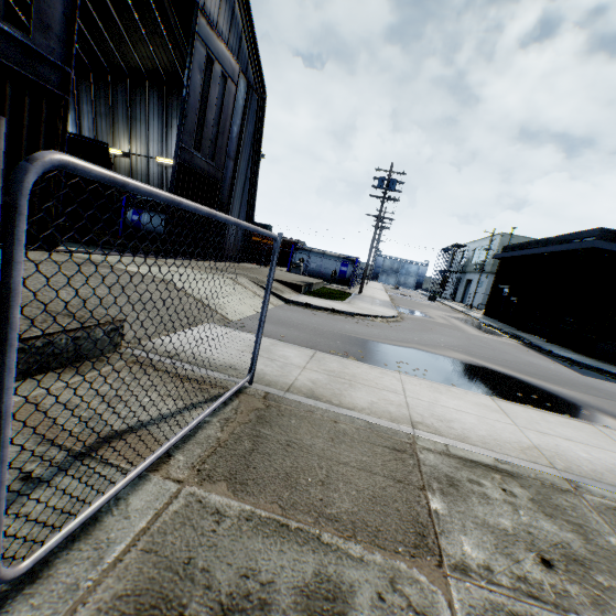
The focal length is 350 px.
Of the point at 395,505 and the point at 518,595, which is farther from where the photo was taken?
the point at 395,505

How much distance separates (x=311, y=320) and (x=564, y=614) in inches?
419

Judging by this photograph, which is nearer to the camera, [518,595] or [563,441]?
[518,595]

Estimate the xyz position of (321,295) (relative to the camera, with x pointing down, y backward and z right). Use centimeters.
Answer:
(-63, -1992, 73)

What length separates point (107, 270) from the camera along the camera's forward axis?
9.35 meters

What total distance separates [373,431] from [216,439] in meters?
2.03

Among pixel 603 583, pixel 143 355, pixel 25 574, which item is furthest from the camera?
pixel 143 355

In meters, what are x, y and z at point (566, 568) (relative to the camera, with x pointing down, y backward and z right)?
(2.12, -2.82, 2.10)

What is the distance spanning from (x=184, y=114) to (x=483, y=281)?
43.6 meters

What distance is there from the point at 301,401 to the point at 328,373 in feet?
5.35

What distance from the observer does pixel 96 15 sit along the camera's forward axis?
70.0 feet

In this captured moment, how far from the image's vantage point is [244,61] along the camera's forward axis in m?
20.0

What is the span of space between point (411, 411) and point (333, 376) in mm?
1497

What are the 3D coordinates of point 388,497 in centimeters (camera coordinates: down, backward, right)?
(176, -321, 74)

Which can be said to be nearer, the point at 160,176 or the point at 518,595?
the point at 518,595

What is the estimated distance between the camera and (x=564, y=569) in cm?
280

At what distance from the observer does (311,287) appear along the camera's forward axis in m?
21.3

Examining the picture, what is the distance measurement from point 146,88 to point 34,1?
1801 centimetres

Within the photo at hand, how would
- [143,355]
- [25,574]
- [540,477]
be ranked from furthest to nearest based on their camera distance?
[143,355] > [540,477] > [25,574]

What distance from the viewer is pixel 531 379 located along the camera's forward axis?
1088 centimetres

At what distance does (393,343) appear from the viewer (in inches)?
466

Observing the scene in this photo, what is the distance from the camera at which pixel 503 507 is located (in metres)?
3.46

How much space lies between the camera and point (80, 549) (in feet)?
6.74
